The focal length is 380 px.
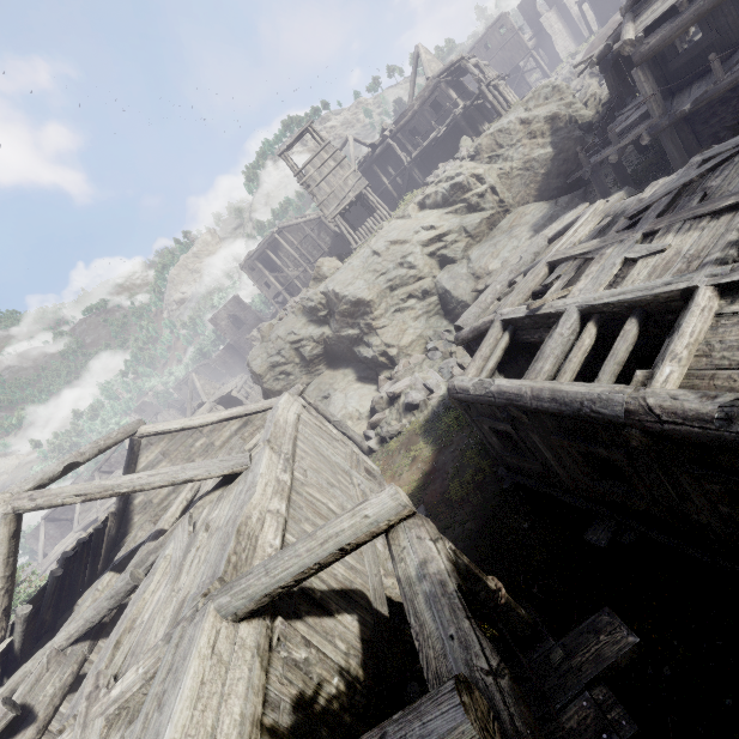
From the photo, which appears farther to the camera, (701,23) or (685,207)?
(701,23)

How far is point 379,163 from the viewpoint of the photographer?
3322 centimetres

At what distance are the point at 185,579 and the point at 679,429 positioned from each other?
694 centimetres

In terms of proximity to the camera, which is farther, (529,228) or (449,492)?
(529,228)

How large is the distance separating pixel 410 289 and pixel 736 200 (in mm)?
14223

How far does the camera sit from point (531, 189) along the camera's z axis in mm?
21363

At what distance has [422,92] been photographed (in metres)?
29.1

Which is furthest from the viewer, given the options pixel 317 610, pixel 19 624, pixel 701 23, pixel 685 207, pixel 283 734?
pixel 701 23

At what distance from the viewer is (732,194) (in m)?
6.31

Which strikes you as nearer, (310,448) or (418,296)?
(310,448)

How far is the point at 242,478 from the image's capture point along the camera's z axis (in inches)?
329

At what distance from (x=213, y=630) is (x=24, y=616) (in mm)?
8655

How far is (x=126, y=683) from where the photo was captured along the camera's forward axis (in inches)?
170

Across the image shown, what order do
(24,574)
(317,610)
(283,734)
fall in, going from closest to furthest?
(283,734)
(317,610)
(24,574)

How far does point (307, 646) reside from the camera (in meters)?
4.72

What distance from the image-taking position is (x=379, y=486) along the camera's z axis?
43.5 feet

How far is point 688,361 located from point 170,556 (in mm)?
9295

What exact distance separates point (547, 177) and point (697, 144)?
7824 mm

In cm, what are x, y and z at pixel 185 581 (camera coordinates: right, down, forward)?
(-279, 320, 583)

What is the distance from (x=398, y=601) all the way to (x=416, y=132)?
1673 inches

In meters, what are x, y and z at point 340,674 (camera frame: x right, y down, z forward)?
(-0.36, 3.79, 4.81)

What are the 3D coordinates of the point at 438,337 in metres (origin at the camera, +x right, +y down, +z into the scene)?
(3.40, -1.61, 18.75)

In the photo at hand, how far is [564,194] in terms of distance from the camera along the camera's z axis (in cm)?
2179
